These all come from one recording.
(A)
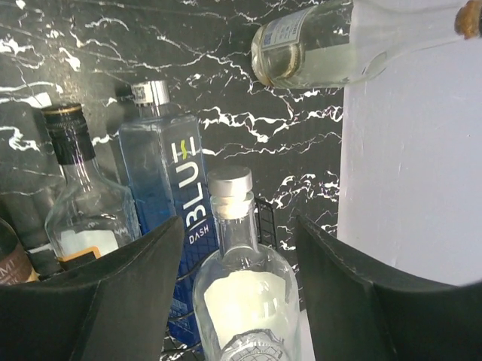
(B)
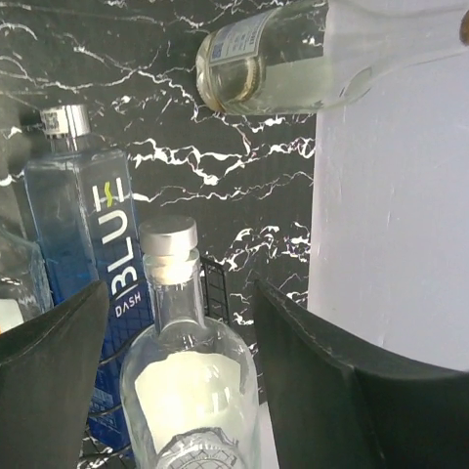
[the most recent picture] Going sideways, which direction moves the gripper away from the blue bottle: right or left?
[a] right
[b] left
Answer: [a]
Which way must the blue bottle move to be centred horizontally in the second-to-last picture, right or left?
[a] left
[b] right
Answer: [b]
